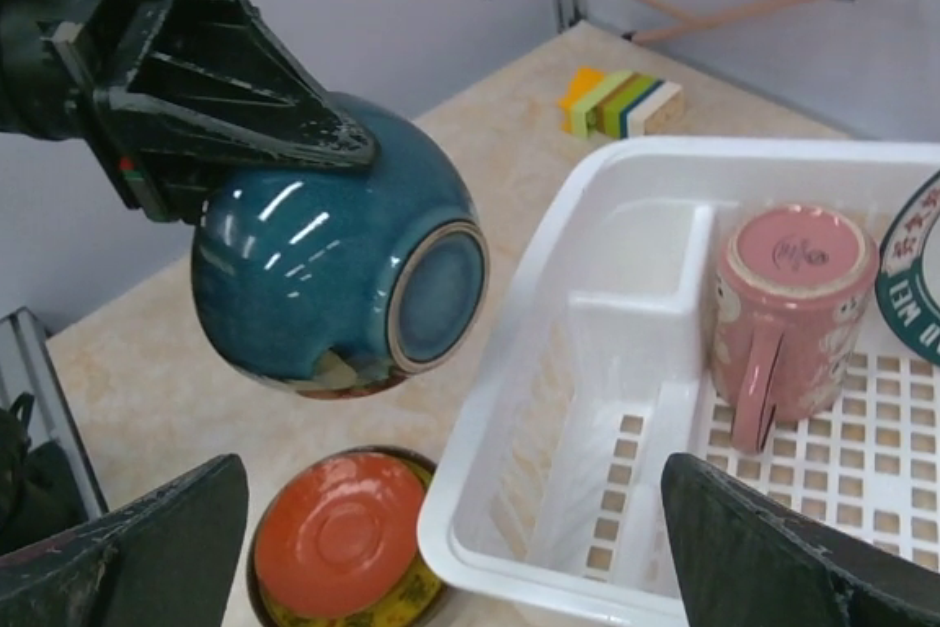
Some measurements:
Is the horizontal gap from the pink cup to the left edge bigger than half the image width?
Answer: yes
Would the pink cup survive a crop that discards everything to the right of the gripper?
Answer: no
